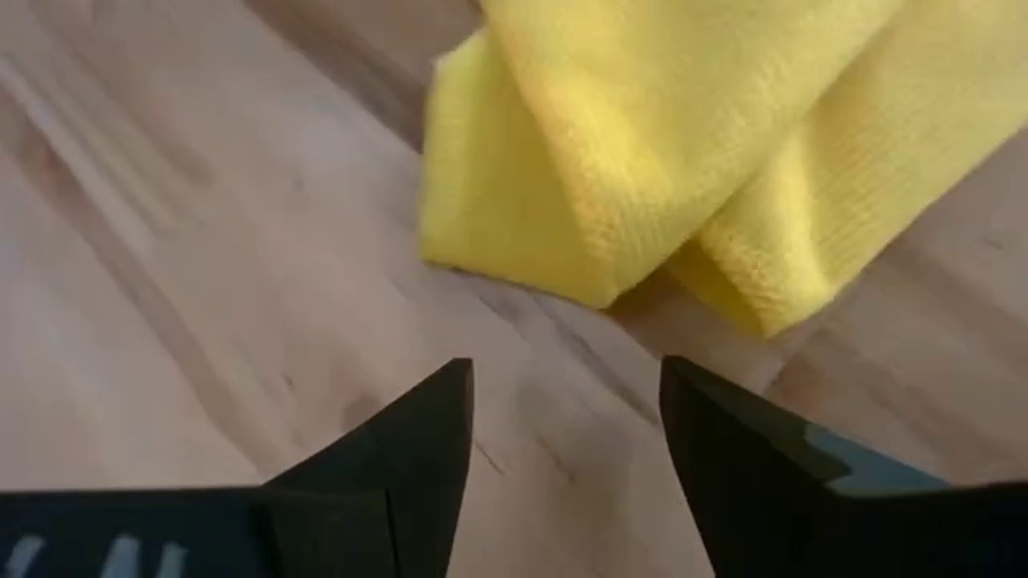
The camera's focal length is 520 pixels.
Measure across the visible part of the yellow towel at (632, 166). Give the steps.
Actual size ≈ 11.6 cm
Edges: (424, 166), (970, 166)
Apparent size = 970 - 424 = 546 px
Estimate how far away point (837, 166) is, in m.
0.103
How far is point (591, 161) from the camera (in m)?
0.099
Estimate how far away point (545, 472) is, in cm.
12.6
